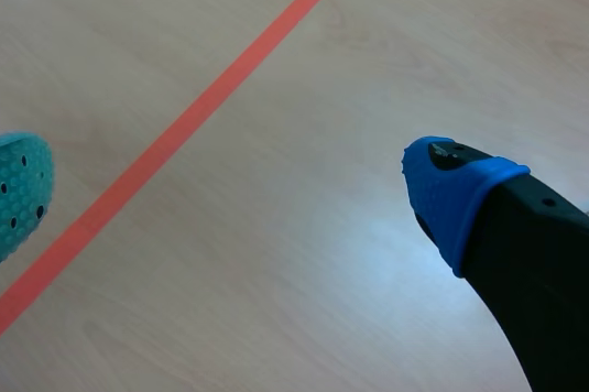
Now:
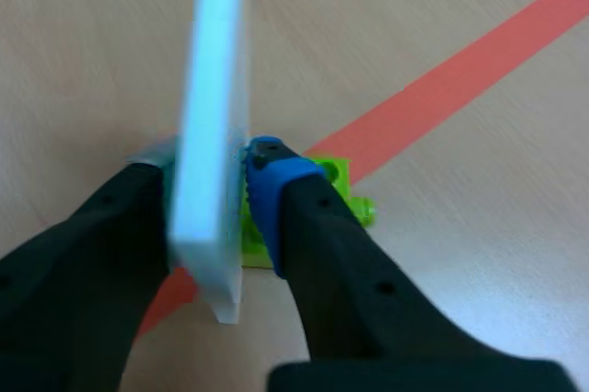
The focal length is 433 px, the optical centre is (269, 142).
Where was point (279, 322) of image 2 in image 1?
[185, 181]
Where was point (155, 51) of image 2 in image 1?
[103, 92]
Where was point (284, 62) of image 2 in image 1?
[164, 78]
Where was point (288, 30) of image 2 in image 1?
[162, 63]
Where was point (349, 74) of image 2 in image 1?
[195, 75]
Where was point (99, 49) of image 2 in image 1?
[77, 98]
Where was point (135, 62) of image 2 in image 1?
[95, 99]
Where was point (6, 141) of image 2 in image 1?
[50, 149]
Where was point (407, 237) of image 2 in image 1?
[233, 135]
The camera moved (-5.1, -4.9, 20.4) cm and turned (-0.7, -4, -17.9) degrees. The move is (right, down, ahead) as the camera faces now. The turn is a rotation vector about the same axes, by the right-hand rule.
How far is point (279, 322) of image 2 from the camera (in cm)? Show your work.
Match in image 1: (185, 181)
Lens distortion: small
With the camera's turn undone = (185, 181) rotated by (0.7, 4, 17.9) degrees = (209, 153)
Parallax in y = 153 - 322 = -169 px
Pixels from centre = 153 - 142 = 11 px
Depth = (focal length × move down - pixels from centre × move ahead) / parallax = (433 × (-4.9) - 11 × 20.4) / (-169) = (-2121.7 - 224.4) / (-169) = -2346.1 / (-169) = 13.9 cm
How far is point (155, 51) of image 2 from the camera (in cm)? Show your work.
Match in image 1: (103, 92)
Lens distortion: small
With the camera's turn undone = (103, 92) rotated by (0.7, 4, 17.9) degrees = (160, 45)
Parallax in y = 45 - 51 = -6 px, too small to triangulate
Depth ≈ 17.6 cm
